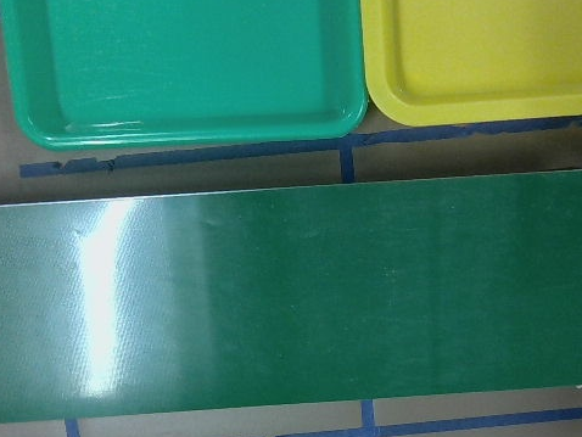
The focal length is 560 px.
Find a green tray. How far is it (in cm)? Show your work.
Location: (112, 69)
Endpoints: (9, 71), (362, 71)
Size in pixels = 362 - 9 = 353 px
Actual size: about 25.0 cm
Depth = focal length * actual size / size in pixels = 560 * 25.0 / 353 = 39.7 cm
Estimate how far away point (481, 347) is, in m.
0.389
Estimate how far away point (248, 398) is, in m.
0.392
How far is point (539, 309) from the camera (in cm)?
38.6
